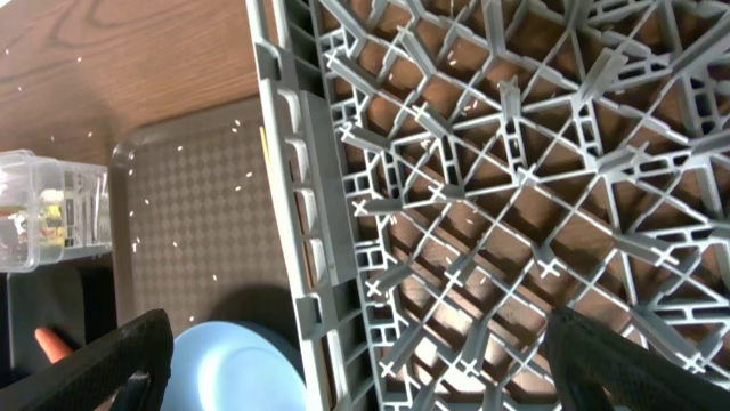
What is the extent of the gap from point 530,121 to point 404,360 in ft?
0.648

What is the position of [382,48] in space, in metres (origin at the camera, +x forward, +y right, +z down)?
(0.328, 0.019, -0.138)

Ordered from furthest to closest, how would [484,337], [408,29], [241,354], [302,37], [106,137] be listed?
[106,137], [241,354], [302,37], [484,337], [408,29]

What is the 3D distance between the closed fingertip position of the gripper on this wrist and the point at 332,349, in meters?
0.200

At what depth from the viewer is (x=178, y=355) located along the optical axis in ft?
0.293

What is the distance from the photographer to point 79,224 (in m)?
0.433

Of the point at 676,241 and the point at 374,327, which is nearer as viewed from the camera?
the point at 676,241

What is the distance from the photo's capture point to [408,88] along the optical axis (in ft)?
1.056

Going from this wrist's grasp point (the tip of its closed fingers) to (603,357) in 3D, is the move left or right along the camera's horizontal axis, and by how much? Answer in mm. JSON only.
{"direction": "right", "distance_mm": 47}

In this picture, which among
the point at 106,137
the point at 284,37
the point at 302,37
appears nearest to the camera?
the point at 284,37

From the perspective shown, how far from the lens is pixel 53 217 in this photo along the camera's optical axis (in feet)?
1.329

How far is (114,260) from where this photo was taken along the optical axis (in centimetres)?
47.6

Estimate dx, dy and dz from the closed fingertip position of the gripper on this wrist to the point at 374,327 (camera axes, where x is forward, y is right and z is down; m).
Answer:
(0.227, 0.012, 0.072)

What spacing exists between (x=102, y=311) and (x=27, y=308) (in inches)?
7.06

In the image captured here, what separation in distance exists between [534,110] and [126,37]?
50.0 centimetres

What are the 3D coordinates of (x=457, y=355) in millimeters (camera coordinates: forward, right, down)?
(292, 76, 120)

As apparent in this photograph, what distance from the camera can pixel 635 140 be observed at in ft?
0.826

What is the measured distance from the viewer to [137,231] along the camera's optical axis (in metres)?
0.462

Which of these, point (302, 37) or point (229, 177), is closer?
point (302, 37)

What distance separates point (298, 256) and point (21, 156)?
35.6 centimetres

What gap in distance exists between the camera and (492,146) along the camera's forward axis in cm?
28.6

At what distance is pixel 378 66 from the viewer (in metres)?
0.333

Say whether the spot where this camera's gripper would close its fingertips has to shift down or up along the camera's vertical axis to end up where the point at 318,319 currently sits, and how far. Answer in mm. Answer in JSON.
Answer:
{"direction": "down", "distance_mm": 50}

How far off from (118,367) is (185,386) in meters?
0.401

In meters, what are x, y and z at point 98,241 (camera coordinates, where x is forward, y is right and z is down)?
(0.455, -0.326, 0.047)

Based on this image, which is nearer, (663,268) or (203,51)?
(663,268)

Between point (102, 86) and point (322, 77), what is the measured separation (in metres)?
0.349
